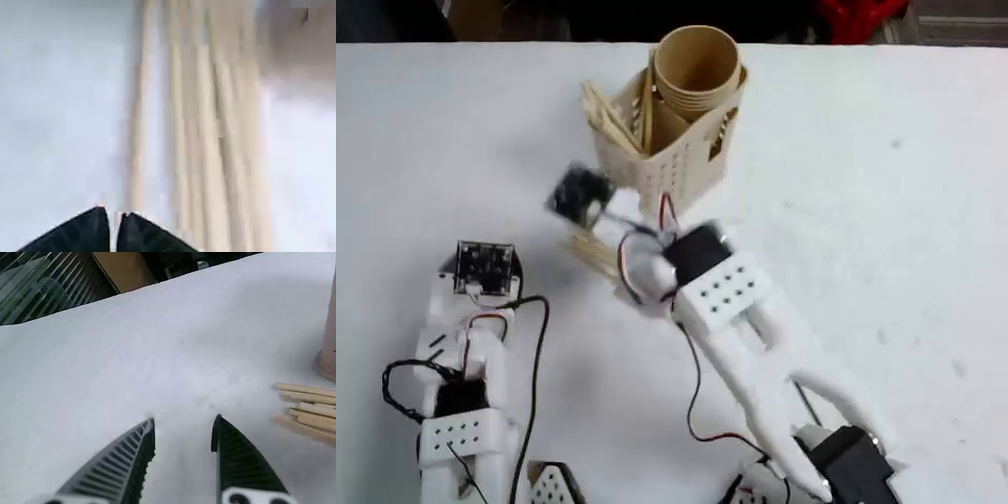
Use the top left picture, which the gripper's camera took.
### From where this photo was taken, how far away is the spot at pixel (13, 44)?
Approximately 20.2 cm.

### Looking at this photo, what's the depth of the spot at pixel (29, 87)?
I'd say 20.4 cm.

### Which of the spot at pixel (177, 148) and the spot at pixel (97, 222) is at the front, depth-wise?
The spot at pixel (97, 222), by the look of it.

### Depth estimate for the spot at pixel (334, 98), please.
It's 22.4 cm away.

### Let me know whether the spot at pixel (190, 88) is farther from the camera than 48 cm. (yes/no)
no

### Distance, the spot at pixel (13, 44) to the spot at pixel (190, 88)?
I get 7.3 cm.

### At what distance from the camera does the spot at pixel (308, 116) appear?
The depth is 22.3 cm.

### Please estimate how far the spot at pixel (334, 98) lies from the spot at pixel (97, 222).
Estimated: 13.6 cm.

